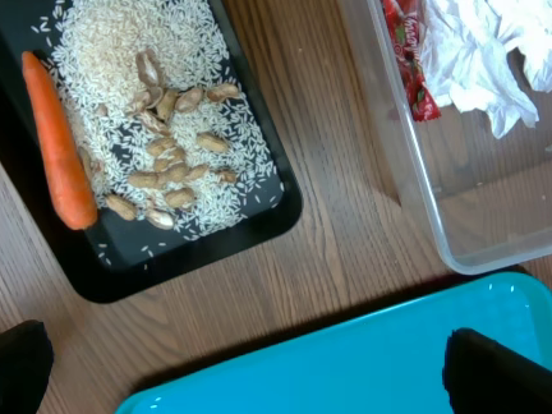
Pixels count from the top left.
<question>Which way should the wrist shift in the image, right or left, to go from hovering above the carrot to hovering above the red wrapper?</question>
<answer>Right</answer>
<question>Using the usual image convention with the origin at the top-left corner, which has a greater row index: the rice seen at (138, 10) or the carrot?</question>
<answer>The carrot</answer>
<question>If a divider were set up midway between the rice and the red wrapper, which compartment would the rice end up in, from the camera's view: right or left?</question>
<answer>Left</answer>
